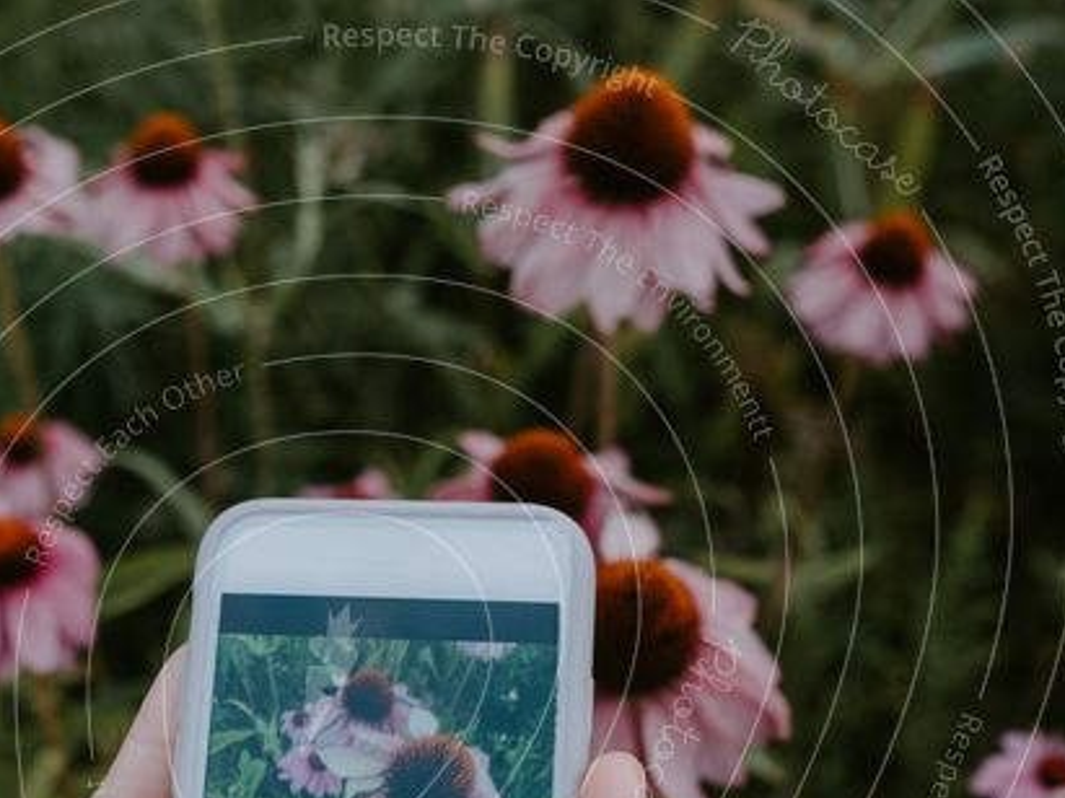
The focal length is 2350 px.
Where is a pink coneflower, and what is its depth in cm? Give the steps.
Pixel: (620, 205)
Edges: (452, 205), (786, 198)
Size in pixels = √((786 − 452)² + (205 − 198)²) = 334 px
True size ≈ 6.9 cm
Depth = focal length × true size / size in pixels = 2350 × 6.9 / 334 = 48.5 cm
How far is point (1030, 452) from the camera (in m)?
0.62
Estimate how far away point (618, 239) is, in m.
0.48
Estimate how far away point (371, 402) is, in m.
0.59
